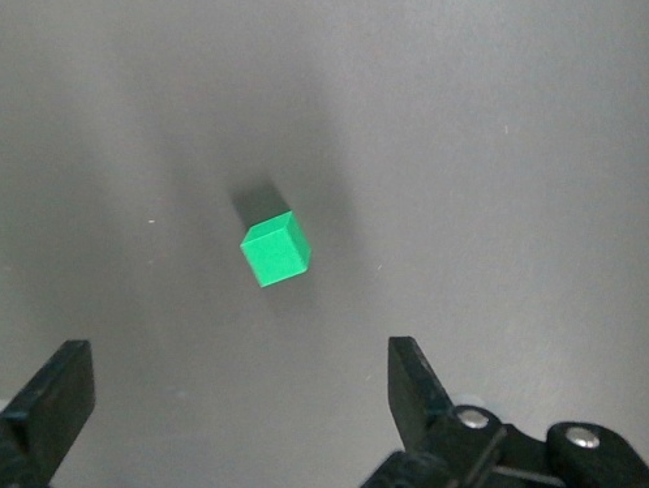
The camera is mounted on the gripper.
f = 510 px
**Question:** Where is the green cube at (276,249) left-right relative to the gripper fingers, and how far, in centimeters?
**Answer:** right 1.2

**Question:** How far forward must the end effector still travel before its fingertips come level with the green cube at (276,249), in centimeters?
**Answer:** 18.5

